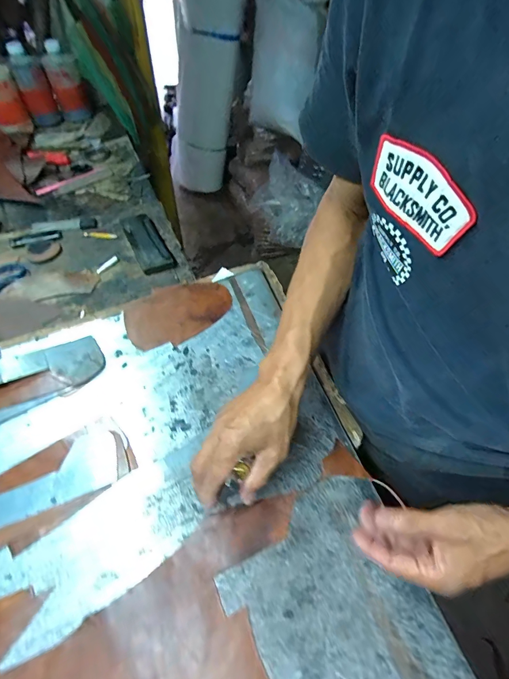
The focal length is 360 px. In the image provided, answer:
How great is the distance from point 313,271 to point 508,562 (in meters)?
0.303

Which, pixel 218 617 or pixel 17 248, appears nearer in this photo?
pixel 218 617

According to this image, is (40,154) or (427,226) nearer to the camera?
(427,226)

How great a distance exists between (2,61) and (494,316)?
1.033 meters

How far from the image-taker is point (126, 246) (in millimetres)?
635

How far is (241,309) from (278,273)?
139.9 cm

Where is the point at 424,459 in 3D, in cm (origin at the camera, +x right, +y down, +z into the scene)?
(16.8, 11.8, 34.4)

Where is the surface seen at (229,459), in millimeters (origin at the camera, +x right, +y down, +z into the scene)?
(-23, 111, 330)

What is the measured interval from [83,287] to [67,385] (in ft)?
0.626

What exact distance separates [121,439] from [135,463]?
3.4 centimetres

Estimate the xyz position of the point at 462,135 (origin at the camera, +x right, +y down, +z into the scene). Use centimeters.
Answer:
(11.1, -10.8, 18.8)

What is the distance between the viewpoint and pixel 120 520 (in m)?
0.383

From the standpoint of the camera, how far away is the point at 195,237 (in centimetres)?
183.9

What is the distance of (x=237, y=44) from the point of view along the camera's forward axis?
176.6cm

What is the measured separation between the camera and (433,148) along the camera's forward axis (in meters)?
0.204

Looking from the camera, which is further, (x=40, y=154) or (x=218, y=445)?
(x=40, y=154)

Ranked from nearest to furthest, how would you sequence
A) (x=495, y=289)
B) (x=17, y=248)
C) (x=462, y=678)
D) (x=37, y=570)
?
1. (x=495, y=289)
2. (x=462, y=678)
3. (x=37, y=570)
4. (x=17, y=248)

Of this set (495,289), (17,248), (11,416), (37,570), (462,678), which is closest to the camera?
(495,289)

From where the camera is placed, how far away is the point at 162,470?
409mm

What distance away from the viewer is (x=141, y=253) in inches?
24.28

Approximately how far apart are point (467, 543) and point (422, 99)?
31.3 centimetres

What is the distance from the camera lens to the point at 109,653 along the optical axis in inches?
12.64

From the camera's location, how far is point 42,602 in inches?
13.54
